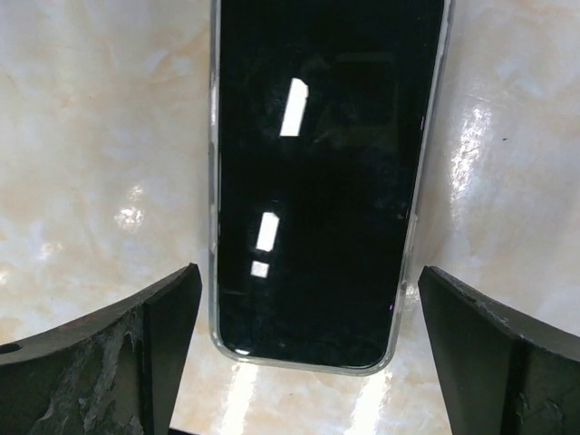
**Question:** What distance is the phone case near column 352, row 372 from the robot's fingertips (mm)? No need to be exact.
**Answer:** Approx. 52 mm.

